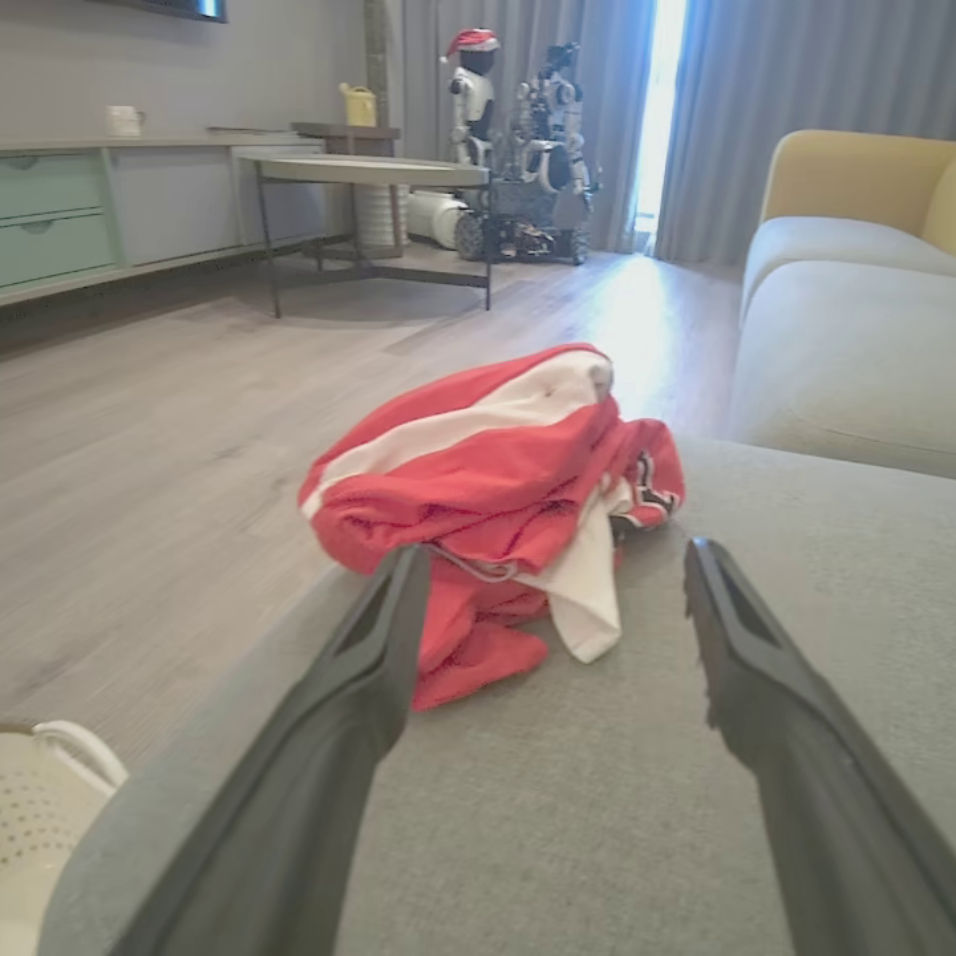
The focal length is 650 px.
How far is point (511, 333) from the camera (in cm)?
210.2
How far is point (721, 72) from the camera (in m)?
3.262
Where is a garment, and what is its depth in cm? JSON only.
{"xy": [494, 469], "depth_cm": 28.6}
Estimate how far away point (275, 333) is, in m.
1.956
